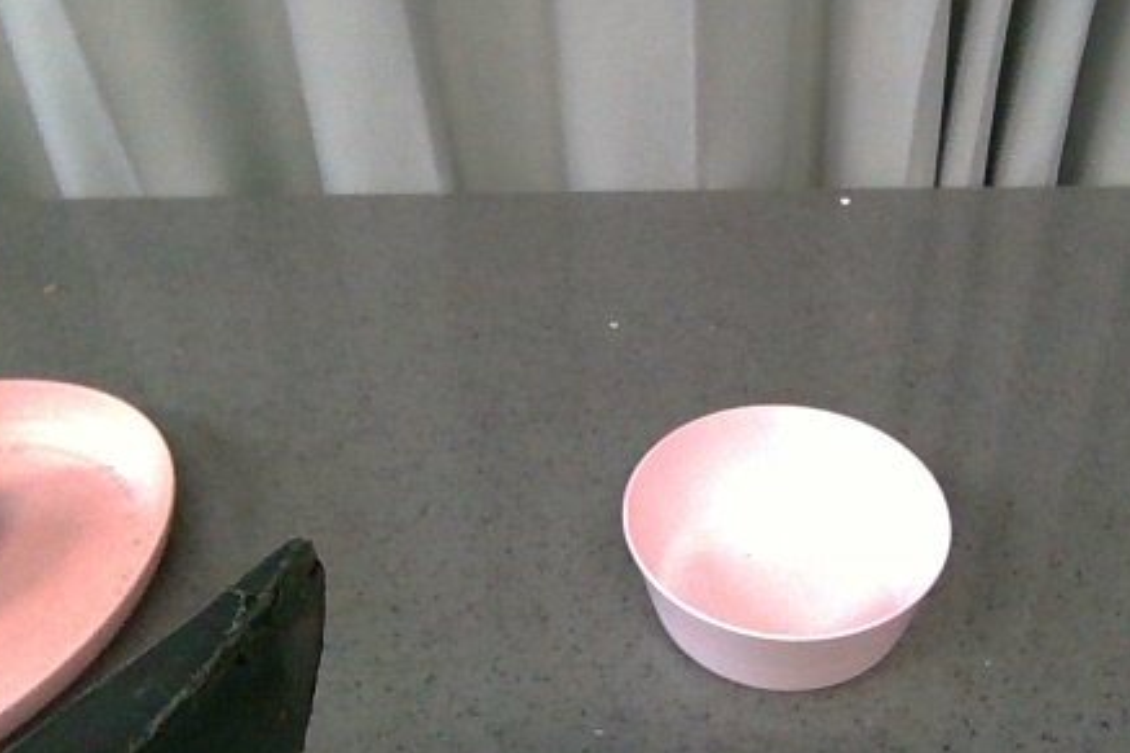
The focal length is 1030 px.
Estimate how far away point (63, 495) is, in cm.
46.3
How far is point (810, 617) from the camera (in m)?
0.402
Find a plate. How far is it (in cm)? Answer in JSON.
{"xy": [71, 474], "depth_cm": 47.3}
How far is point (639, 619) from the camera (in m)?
0.403
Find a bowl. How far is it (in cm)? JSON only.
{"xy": [787, 534], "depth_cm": 44.2}
